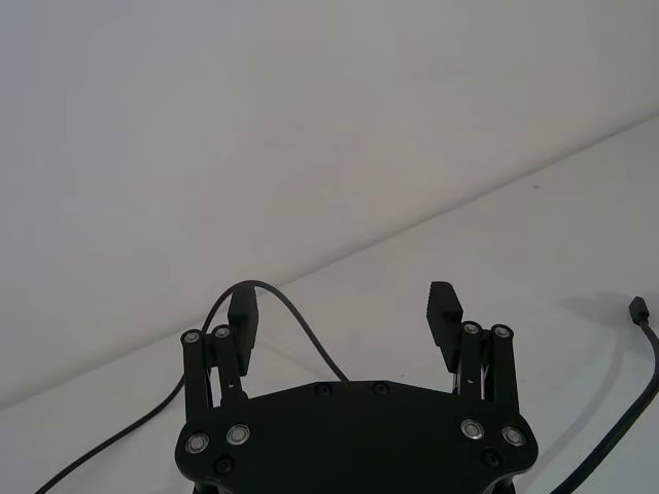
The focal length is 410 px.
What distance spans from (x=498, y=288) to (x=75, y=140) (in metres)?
0.384

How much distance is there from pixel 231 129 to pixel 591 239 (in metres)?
0.383

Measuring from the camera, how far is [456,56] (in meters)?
0.461

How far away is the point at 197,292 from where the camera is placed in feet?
1.341

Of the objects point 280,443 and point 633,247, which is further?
point 633,247

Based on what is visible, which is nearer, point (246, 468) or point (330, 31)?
point (246, 468)

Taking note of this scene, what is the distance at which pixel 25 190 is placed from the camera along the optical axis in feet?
1.014

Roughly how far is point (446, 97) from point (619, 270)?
10.18 inches

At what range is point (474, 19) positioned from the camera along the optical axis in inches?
17.90

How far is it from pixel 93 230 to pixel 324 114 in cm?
23.8

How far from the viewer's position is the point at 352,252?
48.9cm

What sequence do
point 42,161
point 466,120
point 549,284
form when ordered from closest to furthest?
point 42,161 < point 549,284 < point 466,120

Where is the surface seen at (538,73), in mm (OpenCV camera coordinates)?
(278, -233, 533)

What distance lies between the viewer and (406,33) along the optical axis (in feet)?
1.372

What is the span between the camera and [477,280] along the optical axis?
0.398 metres

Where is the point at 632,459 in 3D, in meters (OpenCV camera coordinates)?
(0.174, 0.121, 0.230)

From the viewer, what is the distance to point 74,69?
0.298 m

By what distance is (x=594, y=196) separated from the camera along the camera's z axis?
0.504 metres

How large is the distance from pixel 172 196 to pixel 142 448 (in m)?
0.207

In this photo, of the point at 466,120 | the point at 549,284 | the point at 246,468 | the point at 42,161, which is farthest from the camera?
the point at 466,120

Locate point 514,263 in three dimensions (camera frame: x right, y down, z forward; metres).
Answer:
(0.189, 0.016, 0.410)

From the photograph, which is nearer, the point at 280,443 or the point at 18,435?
the point at 280,443

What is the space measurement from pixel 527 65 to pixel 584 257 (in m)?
0.275
